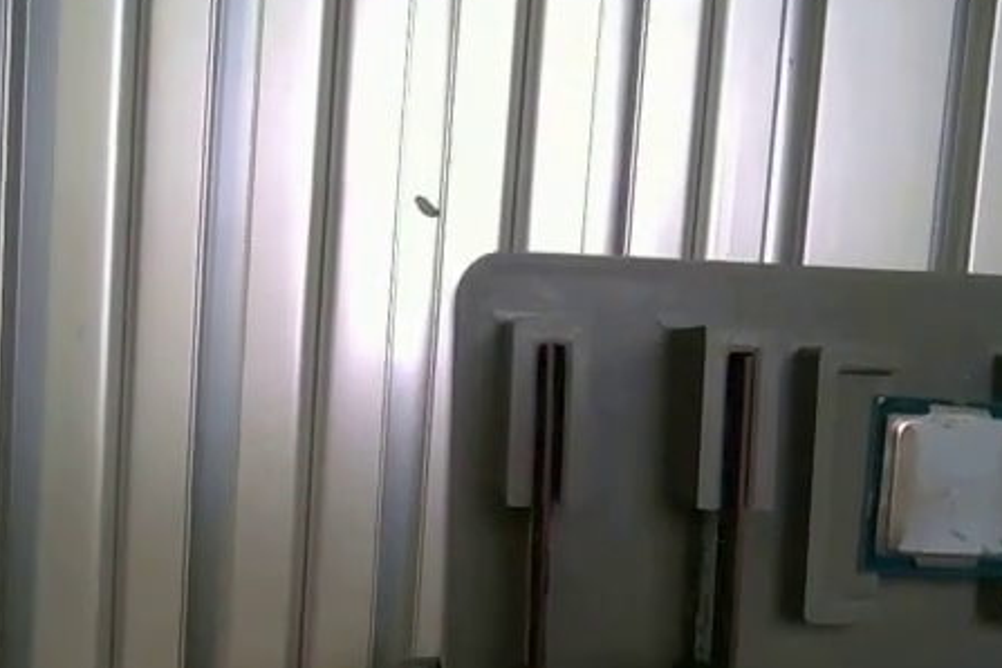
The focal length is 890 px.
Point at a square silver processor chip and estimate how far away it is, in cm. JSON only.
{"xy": [953, 460], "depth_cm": 18.2}
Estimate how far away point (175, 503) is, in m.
0.186
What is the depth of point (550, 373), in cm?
16.1
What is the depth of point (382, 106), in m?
0.184
